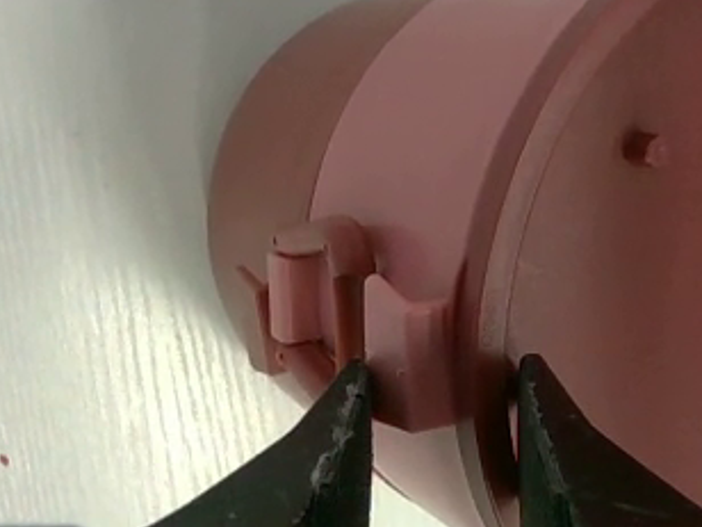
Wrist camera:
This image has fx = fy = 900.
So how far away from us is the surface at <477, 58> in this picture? 14.5 cm
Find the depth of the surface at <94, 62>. 26.1 cm
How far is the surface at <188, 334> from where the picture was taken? 28.7 cm
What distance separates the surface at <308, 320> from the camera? 15.9 cm
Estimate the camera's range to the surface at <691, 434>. 16.9 cm
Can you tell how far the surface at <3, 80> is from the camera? 25.2 cm
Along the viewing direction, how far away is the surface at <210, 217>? 27.9 cm
